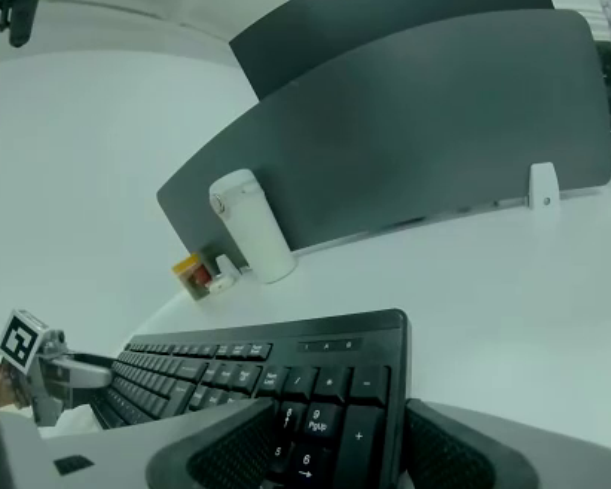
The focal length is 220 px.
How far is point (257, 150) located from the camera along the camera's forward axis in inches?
14.40

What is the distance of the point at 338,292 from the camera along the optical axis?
0.835ft

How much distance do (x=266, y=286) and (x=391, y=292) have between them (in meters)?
0.23

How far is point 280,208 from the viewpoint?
0.40m

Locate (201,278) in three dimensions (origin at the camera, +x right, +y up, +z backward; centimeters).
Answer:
(-23.4, -7.0, -48.6)

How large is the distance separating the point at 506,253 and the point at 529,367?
5.41 inches

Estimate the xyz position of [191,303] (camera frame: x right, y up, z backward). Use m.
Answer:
(-0.275, -0.132, -0.501)

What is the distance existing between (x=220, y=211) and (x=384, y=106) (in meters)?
0.27

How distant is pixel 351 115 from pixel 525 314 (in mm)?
301

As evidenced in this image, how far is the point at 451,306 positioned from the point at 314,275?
0.664ft

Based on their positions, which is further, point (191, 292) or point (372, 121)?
point (191, 292)

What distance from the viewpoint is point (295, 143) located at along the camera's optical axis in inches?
13.32

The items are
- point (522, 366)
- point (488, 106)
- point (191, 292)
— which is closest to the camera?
point (522, 366)

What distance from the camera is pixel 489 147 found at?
235 millimetres

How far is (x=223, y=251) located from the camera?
0.51 m

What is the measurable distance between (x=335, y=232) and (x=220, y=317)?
235 millimetres

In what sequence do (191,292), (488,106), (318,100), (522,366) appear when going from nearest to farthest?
(522,366) → (488,106) → (318,100) → (191,292)

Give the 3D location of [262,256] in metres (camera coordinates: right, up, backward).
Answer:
(-0.068, -0.018, -0.359)

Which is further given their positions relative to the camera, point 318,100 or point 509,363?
point 318,100

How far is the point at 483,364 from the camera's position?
0.10 m

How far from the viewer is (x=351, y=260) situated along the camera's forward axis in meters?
0.32

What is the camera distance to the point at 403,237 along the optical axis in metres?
0.31

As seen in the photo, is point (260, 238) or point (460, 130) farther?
point (260, 238)
